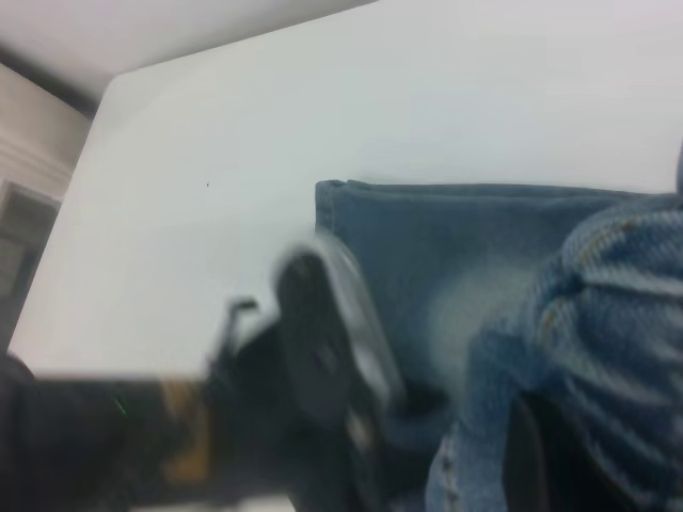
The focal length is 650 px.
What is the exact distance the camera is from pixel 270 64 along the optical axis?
2.225 feet

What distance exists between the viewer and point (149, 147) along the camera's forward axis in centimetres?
80.9

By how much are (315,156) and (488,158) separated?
180 millimetres

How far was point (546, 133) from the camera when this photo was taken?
0.42 metres

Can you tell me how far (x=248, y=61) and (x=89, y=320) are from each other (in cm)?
35.4

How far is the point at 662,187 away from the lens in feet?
1.16

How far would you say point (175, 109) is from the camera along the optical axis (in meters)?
0.80

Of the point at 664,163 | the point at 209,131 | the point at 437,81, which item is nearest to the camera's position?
the point at 664,163

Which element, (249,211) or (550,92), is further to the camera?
(249,211)

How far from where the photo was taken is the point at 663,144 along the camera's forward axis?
363mm

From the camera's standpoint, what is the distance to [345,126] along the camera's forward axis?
1.826 feet

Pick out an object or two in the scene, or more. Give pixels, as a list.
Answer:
- waistband (608, 277)

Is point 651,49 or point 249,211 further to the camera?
point 249,211

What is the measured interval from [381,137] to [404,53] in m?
0.08

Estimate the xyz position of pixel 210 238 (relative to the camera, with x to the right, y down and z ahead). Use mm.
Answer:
(-124, -23, 644)

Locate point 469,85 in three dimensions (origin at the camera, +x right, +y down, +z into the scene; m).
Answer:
(0.097, -0.129, 0.478)

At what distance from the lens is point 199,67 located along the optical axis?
78.8 centimetres

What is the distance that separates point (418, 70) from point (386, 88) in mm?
31
